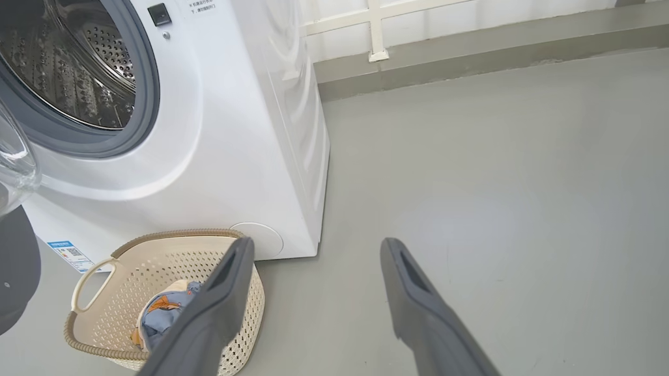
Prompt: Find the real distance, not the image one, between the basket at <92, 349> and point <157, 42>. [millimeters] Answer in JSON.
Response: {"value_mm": 413}

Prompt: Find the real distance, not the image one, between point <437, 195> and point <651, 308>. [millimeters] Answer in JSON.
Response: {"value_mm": 360}

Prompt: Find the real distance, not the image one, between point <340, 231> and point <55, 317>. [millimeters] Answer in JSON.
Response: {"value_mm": 643}

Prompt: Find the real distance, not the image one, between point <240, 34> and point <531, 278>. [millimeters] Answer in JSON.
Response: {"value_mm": 538}

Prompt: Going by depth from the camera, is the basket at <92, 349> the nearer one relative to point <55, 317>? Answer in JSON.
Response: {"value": true}

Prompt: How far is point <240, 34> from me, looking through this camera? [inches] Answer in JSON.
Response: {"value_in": 14.1}

